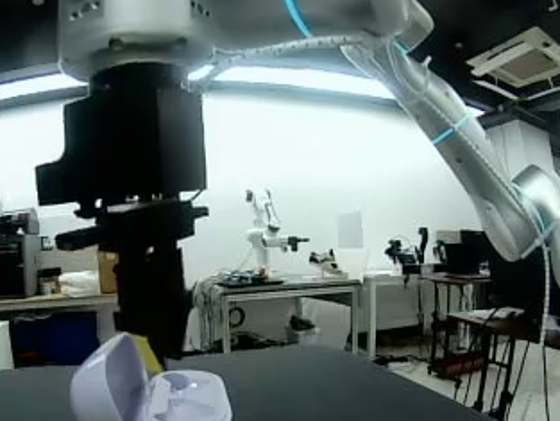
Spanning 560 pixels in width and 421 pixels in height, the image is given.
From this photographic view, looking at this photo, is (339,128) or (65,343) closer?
(65,343)

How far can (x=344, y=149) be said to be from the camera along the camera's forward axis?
3624 mm

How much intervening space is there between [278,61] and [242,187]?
114.5 centimetres

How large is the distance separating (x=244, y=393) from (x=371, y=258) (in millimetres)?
3173

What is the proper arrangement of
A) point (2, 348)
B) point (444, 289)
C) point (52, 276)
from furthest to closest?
point (444, 289), point (52, 276), point (2, 348)

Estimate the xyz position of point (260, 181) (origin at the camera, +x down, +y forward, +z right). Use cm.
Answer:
(-25.0, 330.3, -16.5)

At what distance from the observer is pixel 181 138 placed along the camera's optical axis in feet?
0.682

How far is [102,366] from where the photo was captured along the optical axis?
0.286ft

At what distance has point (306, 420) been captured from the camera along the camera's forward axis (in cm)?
37.9

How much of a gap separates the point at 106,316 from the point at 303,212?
6.221 feet

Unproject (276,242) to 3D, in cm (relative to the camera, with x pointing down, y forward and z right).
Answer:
(23.2, 273.3, -2.6)

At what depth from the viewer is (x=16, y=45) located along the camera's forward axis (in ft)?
8.115

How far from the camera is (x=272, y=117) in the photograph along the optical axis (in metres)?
3.468

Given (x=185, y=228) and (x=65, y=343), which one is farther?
(x=65, y=343)

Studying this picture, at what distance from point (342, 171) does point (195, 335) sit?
6.604ft

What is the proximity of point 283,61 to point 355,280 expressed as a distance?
187.5cm

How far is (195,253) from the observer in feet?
9.917

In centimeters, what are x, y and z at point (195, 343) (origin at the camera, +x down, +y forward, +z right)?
(110.0, 295.0, -68.9)

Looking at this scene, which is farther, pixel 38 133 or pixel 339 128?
pixel 339 128

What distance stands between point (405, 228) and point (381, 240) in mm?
324

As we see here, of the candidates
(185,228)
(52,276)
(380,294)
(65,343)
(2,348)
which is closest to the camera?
(185,228)

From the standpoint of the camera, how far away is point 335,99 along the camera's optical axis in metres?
3.721

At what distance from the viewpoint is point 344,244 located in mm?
3121
